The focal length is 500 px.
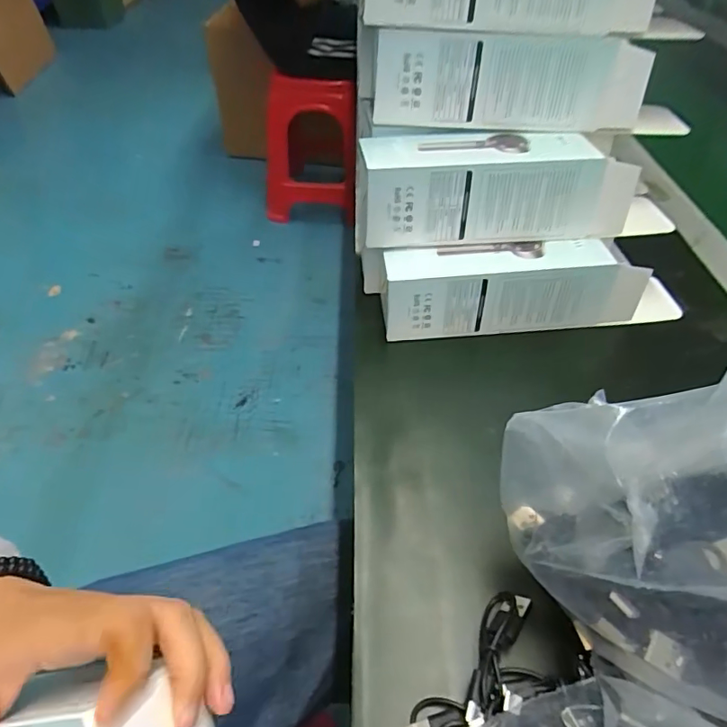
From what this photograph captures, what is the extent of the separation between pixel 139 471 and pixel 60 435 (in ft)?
0.739

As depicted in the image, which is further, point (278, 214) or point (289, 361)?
point (278, 214)

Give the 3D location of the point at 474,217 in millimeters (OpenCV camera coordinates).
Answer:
(78, -103, 356)

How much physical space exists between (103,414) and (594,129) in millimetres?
1239

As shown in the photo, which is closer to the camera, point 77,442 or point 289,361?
point 77,442

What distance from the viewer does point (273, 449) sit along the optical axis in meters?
1.213

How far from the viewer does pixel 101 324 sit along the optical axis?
1.501 meters

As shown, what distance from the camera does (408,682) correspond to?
0.236m

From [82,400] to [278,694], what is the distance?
1.086 metres

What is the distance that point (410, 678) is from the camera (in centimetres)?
23.6

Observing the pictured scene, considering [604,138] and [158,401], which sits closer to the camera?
[604,138]

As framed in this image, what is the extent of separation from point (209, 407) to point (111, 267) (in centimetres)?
75.4

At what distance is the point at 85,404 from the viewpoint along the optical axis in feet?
4.198

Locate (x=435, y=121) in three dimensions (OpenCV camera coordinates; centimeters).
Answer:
(5.2, -17.5, 36.5)

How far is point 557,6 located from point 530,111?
62mm

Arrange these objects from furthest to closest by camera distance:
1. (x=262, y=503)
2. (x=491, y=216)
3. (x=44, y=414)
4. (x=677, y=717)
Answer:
(x=44, y=414), (x=262, y=503), (x=491, y=216), (x=677, y=717)

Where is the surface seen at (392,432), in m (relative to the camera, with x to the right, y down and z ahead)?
(0.020, 0.046, 0.339)

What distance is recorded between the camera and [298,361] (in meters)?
1.443

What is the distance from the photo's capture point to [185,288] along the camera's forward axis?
1626mm

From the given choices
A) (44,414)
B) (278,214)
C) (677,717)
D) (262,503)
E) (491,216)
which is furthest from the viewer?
(278,214)

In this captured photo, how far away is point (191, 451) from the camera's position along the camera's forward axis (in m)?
1.210

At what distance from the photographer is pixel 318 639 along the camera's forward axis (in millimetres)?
471

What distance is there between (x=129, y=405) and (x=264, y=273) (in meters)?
0.668
